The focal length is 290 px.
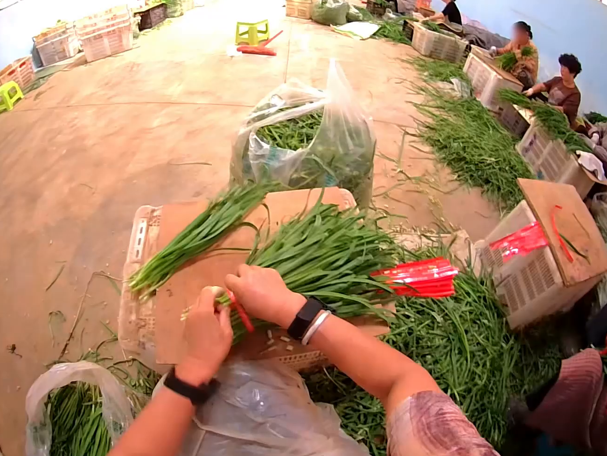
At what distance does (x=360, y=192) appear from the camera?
91.3cm

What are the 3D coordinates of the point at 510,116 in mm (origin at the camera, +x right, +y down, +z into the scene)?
(1884, -905, 1919)

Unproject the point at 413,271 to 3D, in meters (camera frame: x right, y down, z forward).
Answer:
(0.247, 0.101, 0.606)

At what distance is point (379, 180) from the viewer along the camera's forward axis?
1.332 m

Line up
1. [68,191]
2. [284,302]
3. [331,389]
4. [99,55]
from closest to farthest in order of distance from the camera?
[284,302] → [331,389] → [68,191] → [99,55]

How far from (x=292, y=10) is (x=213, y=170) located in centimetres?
323.6

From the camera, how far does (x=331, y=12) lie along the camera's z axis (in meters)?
2.753

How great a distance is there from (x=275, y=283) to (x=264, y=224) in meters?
0.232

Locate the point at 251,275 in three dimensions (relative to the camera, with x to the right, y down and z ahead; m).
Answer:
(-0.076, 0.072, 0.418)

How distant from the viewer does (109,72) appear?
5.815ft

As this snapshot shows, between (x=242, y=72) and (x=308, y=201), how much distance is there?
1688 millimetres

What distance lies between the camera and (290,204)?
0.677m

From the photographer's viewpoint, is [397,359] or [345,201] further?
[345,201]

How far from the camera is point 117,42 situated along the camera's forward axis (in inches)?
78.04

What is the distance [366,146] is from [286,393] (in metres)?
0.691

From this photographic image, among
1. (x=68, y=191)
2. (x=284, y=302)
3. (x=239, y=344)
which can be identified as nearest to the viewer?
(x=284, y=302)

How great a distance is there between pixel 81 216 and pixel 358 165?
1.149 metres

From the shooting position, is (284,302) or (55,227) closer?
(284,302)

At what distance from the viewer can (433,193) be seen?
1322mm

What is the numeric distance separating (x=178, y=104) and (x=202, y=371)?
1685mm

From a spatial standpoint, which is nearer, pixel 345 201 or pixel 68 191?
pixel 345 201

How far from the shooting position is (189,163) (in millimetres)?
1266

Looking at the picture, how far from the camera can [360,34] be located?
9.375ft
